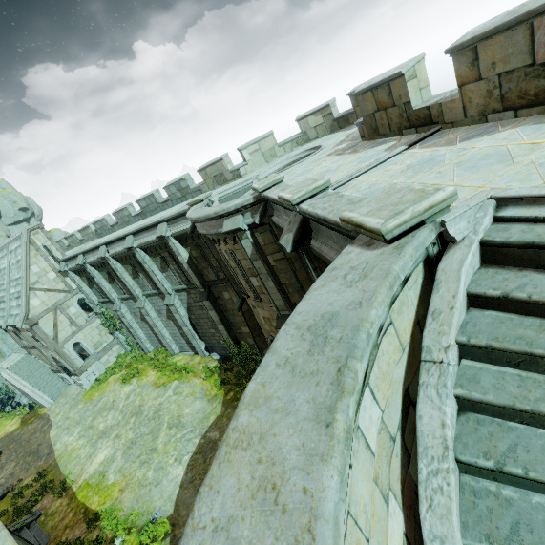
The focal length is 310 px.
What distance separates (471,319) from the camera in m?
2.93

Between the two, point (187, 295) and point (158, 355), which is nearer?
point (187, 295)

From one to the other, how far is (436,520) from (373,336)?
1.56m

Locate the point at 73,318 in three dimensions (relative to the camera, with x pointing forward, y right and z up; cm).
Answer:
(2688, -1700, -390)

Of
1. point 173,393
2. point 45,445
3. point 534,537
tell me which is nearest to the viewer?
point 534,537

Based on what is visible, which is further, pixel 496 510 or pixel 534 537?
pixel 496 510

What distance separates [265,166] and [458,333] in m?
15.8

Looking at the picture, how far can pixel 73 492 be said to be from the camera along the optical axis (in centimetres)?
1732

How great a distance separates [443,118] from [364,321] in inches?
248

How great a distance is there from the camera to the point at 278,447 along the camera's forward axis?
1.78 m

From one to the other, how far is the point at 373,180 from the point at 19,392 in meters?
37.9

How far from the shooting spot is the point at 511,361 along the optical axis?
2.64m

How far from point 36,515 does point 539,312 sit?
2438 cm

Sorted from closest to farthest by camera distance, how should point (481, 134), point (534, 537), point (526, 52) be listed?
point (534, 537) < point (526, 52) < point (481, 134)

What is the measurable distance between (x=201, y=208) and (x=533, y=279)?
11691 mm

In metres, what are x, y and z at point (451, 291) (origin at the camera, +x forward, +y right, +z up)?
(2.96, 1.78, -0.19)

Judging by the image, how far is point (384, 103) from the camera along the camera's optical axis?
7.94 meters

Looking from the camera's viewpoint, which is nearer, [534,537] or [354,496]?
[354,496]

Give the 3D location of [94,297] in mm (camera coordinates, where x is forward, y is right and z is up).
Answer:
(27524, -15697, -2155)

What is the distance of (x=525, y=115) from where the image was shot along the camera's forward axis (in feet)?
16.0

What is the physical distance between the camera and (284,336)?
2.64 meters

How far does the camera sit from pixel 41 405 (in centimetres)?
2850

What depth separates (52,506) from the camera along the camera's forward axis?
680 inches
